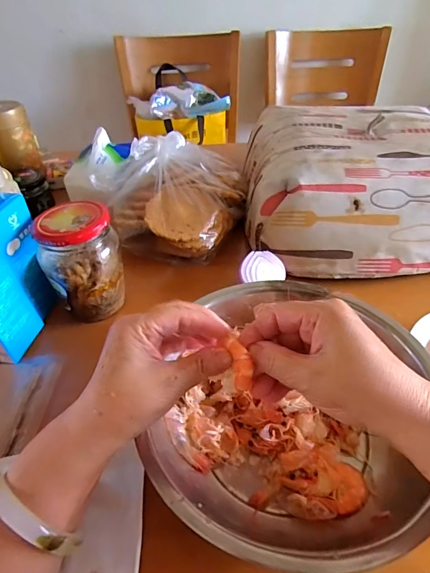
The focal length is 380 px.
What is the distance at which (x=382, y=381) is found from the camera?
0.723ft

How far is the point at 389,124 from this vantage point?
60.6cm

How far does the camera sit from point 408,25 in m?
1.275

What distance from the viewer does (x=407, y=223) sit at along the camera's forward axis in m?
0.488

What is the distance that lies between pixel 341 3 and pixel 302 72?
425mm

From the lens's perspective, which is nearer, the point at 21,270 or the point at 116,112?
the point at 21,270

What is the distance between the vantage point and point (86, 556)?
0.966 ft

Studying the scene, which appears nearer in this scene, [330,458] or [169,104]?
[330,458]

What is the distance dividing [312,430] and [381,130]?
48.7 cm

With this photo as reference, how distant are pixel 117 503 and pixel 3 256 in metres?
0.268

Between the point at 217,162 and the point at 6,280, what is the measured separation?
0.365 metres

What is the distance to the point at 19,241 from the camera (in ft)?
1.372

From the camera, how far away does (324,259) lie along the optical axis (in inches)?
19.97

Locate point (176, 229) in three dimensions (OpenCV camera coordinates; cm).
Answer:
(-5.2, -7.7, 51.5)

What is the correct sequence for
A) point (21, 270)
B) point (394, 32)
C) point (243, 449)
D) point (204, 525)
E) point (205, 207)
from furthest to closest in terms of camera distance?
point (394, 32) → point (205, 207) → point (21, 270) → point (243, 449) → point (204, 525)

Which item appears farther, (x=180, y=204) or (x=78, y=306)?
(x=180, y=204)

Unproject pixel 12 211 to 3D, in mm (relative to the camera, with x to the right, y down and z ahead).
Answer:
(-216, -80, 406)

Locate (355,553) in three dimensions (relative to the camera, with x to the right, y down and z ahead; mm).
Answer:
(87, 165, 234)

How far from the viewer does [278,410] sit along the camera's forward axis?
1.157ft

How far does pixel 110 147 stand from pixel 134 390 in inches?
20.78

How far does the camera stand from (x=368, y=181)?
494mm

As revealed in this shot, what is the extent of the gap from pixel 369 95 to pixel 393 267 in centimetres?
105.1

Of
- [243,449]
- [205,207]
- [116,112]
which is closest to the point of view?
[243,449]
